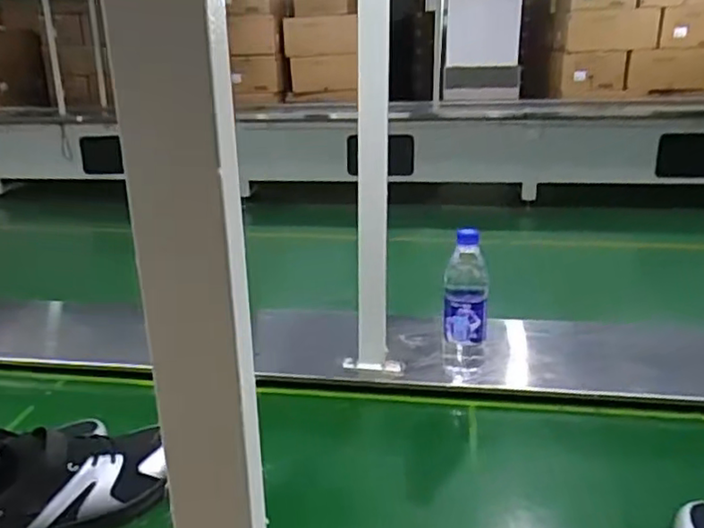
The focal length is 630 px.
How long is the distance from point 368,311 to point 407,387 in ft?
0.422

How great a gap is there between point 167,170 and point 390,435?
2.355ft

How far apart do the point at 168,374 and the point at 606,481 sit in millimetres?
685

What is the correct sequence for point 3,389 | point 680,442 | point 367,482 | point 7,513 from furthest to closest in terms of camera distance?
point 3,389
point 680,442
point 367,482
point 7,513

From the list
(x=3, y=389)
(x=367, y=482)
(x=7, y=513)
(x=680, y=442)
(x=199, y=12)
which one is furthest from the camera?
(x=3, y=389)

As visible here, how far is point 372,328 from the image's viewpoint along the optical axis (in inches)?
38.75

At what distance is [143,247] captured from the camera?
0.813ft

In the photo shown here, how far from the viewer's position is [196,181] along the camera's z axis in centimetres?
23.4

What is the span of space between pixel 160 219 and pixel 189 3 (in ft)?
0.264

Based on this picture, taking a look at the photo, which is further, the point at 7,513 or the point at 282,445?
the point at 282,445

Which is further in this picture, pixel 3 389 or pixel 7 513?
pixel 3 389

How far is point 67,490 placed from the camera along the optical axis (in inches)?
26.71

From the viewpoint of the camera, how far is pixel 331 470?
2.547 feet

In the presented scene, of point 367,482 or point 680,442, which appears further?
point 680,442

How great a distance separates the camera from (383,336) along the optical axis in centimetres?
99.6

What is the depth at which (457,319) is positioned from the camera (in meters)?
0.929

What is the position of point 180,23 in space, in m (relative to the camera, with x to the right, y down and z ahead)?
(-0.059, -0.083, 0.215)

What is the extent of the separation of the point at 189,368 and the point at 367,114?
0.664 meters

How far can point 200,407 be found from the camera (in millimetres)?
269

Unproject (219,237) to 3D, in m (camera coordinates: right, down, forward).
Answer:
(-0.051, -0.010, 0.240)

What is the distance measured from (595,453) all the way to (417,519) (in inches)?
10.45

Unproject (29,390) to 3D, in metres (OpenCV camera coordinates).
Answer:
(-0.528, 0.208, 1.014)

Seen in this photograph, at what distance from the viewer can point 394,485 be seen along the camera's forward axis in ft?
2.522
